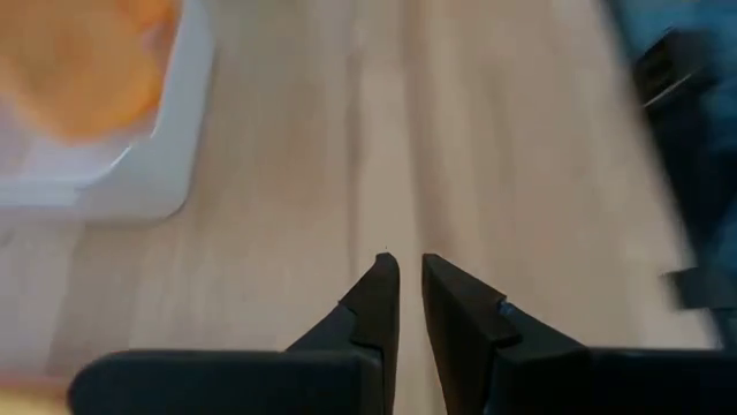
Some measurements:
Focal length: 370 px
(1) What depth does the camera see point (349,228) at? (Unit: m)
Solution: 0.265 m
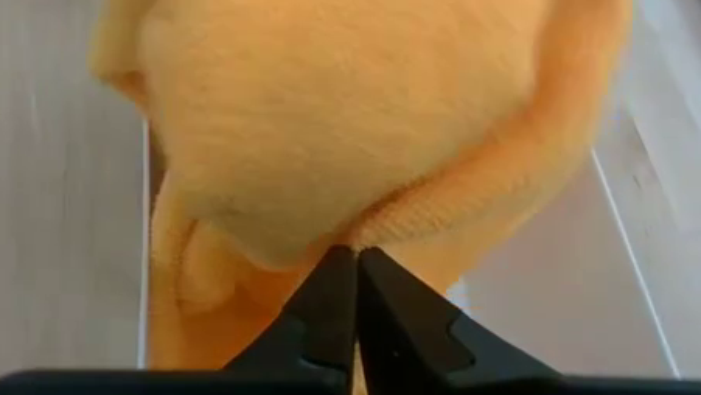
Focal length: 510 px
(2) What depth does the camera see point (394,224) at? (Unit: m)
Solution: 0.106 m
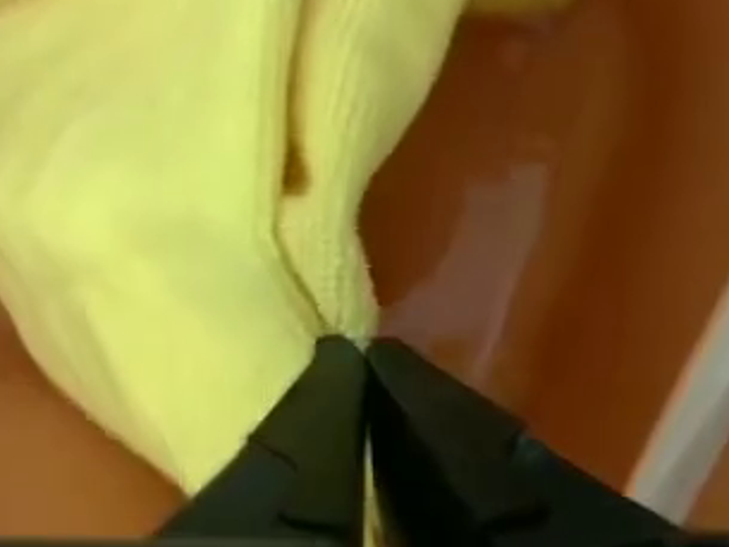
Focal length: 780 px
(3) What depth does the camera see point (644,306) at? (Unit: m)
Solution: 0.175 m
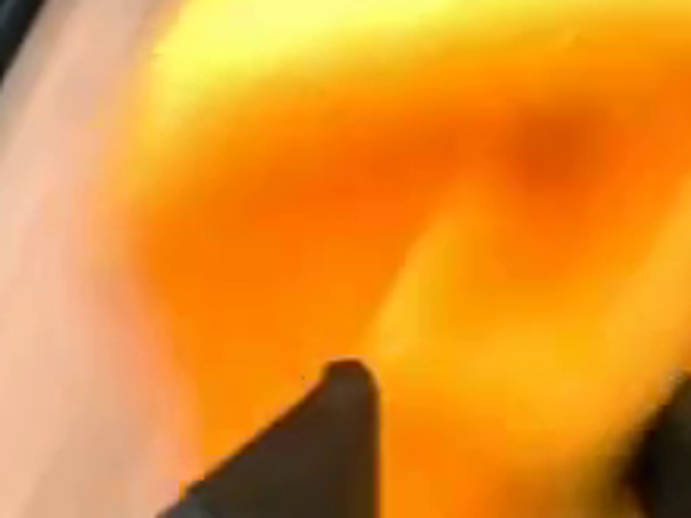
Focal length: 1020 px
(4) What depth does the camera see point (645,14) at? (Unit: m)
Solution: 0.089 m
